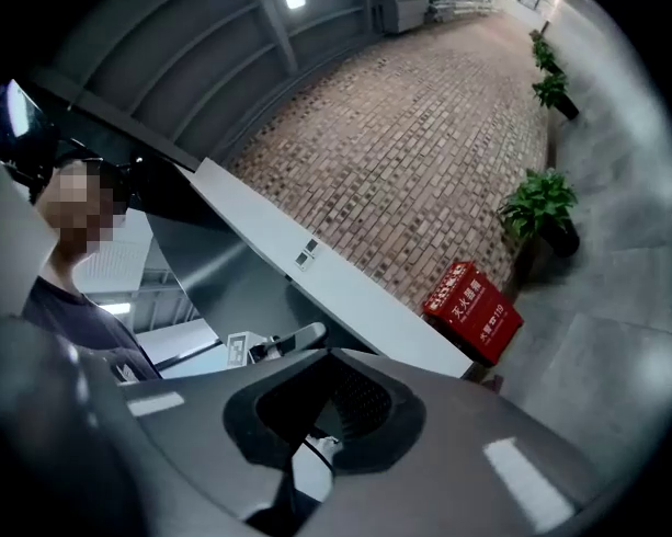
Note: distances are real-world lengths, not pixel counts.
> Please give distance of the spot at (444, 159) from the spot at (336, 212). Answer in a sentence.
Taking depth into account, the spot at (444, 159) and the spot at (336, 212) are 94.0 cm apart.
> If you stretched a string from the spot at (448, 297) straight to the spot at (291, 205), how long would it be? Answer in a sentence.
The distance from the spot at (448, 297) to the spot at (291, 205) is 119.5 cm.
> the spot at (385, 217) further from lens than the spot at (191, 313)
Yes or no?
No
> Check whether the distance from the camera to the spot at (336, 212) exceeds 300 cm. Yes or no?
No
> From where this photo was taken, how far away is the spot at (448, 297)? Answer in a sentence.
From where the picture was taken, the spot at (448, 297) is about 79.0 cm away.
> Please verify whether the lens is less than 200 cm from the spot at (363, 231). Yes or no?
Yes
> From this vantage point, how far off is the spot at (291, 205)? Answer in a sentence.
The distance between the lens and the spot at (291, 205) is 116.8 cm.
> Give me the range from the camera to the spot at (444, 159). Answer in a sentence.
The spot at (444, 159) lies at roughly 99.6 cm from the camera.
